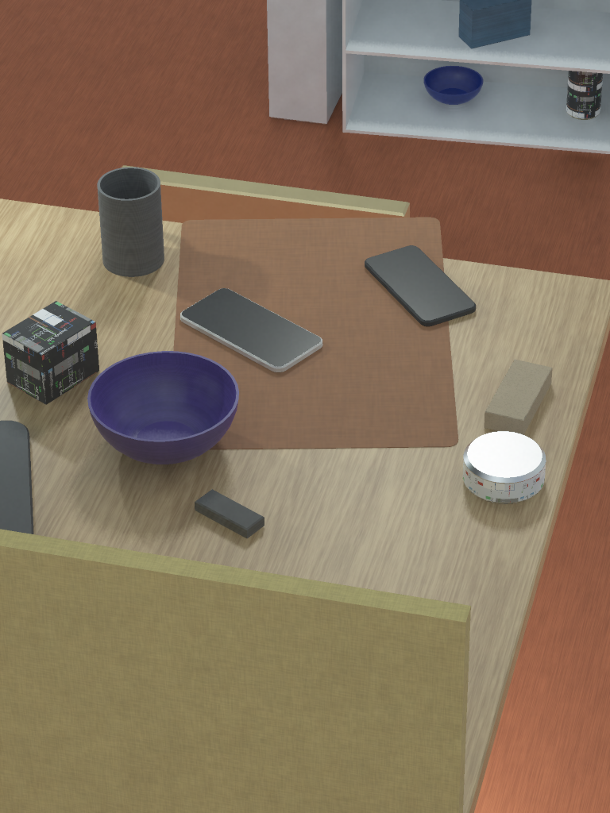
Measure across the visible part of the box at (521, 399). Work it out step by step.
Real size ≈ 4.8 cm
Edge pixels: (499, 387), (537, 407)
Size in pixels = √((537 − 499)² + (407 − 387)²) = 43 px
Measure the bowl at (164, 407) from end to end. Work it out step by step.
Real size ≈ 15.8 cm
Edge pixels: (89, 407), (237, 407)
Size in pixels = 237 − 89 = 148 px
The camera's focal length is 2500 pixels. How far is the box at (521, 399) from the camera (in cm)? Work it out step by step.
Depth = focal length × real size ÷ size in pixels = 2500 × 4.8 ÷ 43 = 279.1 cm
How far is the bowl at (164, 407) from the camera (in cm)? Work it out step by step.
Depth = focal length × real size ÷ size in pixels = 2500 × 15.8 ÷ 148 = 266.9 cm
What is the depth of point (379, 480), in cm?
260.3
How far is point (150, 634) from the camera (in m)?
2.042
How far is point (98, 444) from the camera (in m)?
2.657
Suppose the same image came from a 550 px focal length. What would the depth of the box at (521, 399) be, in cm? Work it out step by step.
Depth = focal length × real size ÷ size in pixels = 550 × 4.8 ÷ 43 = 61.4 cm
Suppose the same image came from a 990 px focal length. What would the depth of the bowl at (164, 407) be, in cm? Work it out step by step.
Depth = focal length × real size ÷ size in pixels = 990 × 15.8 ÷ 148 = 105.7 cm
